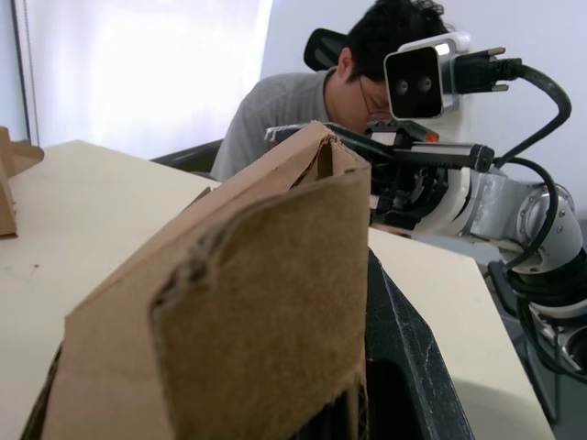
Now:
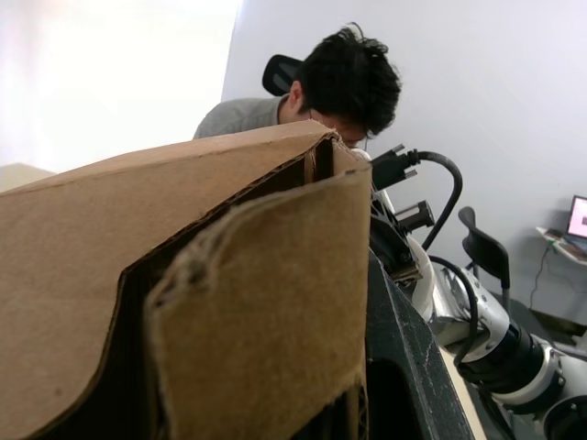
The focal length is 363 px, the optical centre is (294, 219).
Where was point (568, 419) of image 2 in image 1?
out of view
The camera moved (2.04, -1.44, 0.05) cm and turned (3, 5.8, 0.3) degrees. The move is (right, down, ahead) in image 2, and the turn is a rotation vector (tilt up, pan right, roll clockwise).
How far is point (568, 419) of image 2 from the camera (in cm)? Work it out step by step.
Match in image 1: out of view, so can't triangulate
Estimated depth: about 28.0 cm
